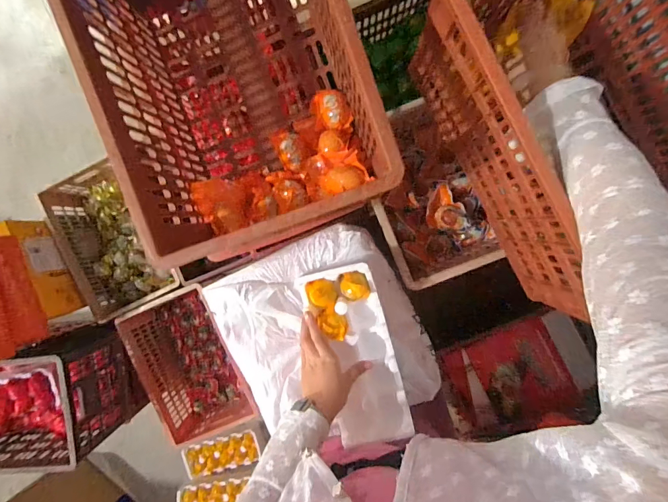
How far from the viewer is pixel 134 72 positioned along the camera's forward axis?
52.3 centimetres

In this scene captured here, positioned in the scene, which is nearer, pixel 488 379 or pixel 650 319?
pixel 650 319

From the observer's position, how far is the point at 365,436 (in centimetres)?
62.0

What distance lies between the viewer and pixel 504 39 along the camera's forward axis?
0.559m

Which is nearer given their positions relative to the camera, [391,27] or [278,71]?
[278,71]

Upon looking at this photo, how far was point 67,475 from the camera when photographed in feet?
4.409

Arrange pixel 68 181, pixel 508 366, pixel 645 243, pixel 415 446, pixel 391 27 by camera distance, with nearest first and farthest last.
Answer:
1. pixel 645 243
2. pixel 415 446
3. pixel 391 27
4. pixel 508 366
5. pixel 68 181

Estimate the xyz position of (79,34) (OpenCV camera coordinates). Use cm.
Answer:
(-28.8, -24.5, 42.4)

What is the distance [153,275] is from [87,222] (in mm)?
308

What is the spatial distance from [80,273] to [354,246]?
40.57 inches

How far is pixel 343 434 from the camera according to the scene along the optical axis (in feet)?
2.013

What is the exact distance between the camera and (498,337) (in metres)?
1.128

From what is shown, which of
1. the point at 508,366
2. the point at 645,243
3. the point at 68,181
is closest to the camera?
the point at 645,243

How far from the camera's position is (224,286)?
26.48 inches

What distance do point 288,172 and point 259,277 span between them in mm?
191

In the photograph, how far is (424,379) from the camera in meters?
0.648

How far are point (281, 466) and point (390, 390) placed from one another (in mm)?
232

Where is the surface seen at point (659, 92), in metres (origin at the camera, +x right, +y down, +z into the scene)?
(0.489, -0.237, 0.563)

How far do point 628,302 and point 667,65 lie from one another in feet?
1.567

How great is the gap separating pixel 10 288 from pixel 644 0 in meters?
1.434

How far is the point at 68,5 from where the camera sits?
41.9cm

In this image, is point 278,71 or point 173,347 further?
point 173,347

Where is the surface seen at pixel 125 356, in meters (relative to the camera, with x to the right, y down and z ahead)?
(-0.679, 0.342, 1.217)
